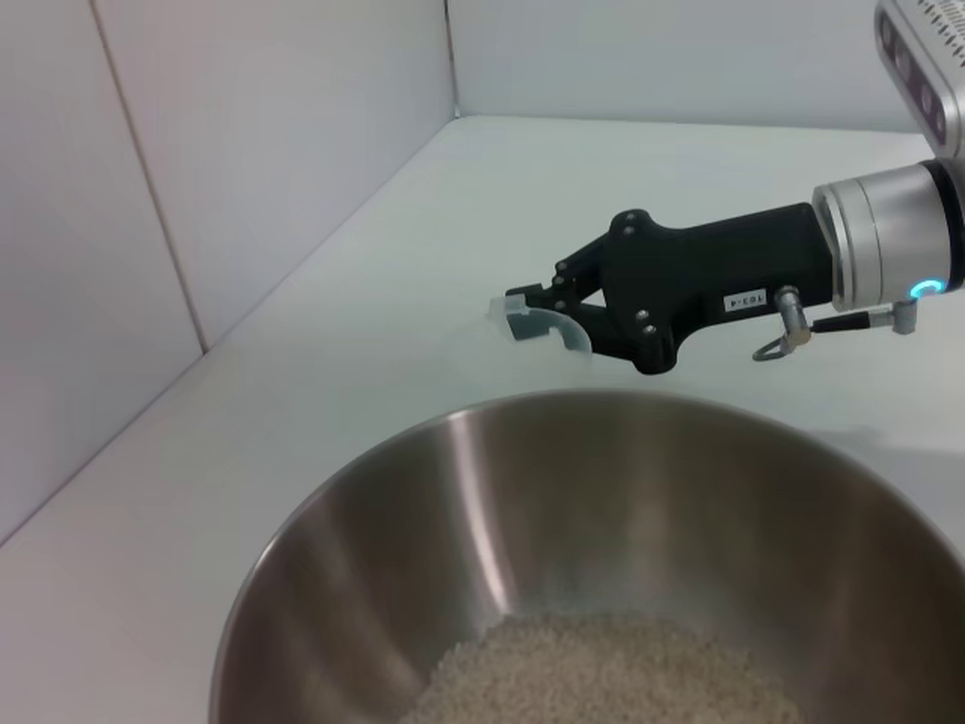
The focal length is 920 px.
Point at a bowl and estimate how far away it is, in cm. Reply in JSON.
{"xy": [701, 516], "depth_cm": 35.0}
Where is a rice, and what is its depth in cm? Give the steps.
Pixel: (554, 670)
Edge pixels: (436, 669), (757, 669)
Size in pixels = 757 − 436 = 321 px
Real size ≈ 11.8 cm
Depth = focal length × real size / size in pixels = 920 × 11.8 / 321 = 33.8 cm
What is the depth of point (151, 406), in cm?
52.7
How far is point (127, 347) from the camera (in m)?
0.504
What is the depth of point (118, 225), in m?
0.484
